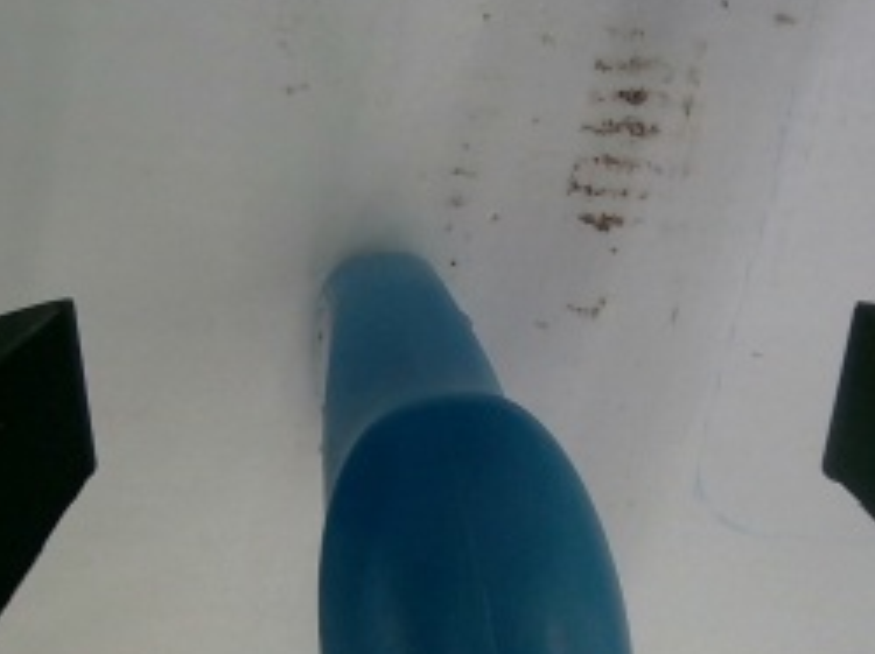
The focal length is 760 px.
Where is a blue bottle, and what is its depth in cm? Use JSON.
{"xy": [470, 596], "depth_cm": 11.2}
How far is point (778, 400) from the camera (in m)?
0.301
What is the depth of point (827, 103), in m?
0.276
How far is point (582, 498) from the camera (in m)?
0.128
